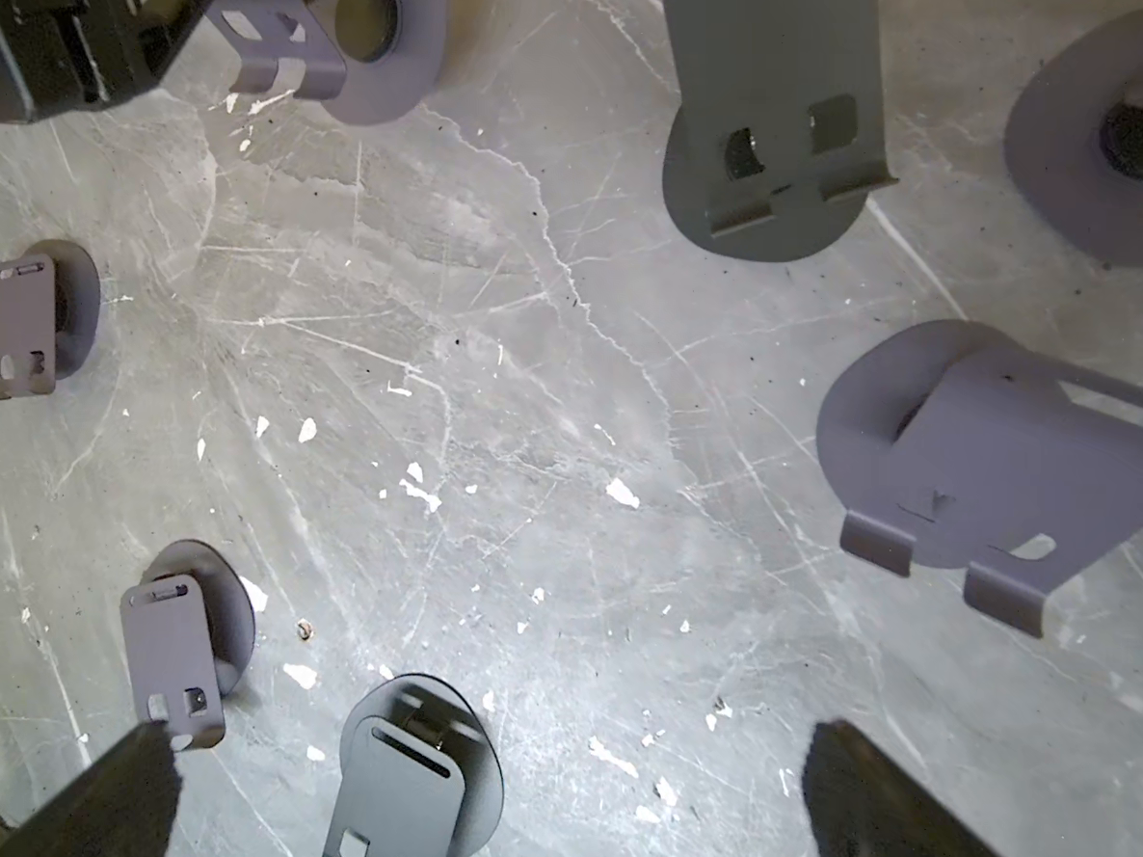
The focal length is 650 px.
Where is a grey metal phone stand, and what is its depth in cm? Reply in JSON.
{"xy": [416, 813], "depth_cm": 29.9}
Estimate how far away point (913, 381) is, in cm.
25.5
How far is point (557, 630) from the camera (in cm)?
29.8
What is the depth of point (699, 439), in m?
0.28
